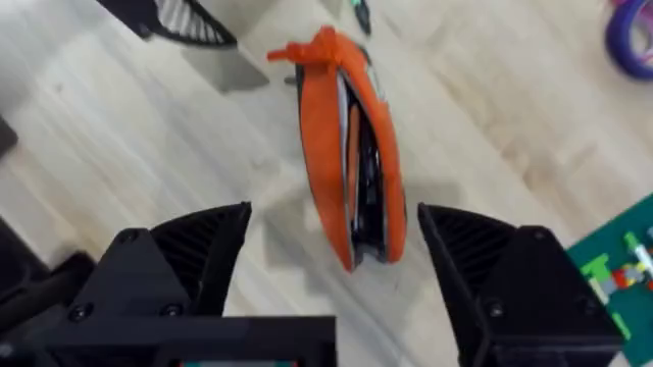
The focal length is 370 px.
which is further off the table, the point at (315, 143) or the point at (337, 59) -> point at (337, 59)
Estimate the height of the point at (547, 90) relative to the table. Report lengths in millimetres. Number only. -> 0
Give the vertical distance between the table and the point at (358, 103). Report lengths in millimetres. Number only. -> 85
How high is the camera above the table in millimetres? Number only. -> 405
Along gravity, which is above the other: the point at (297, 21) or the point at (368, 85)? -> point at (368, 85)
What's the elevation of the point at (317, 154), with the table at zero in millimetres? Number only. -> 58
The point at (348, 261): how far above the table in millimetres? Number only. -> 59
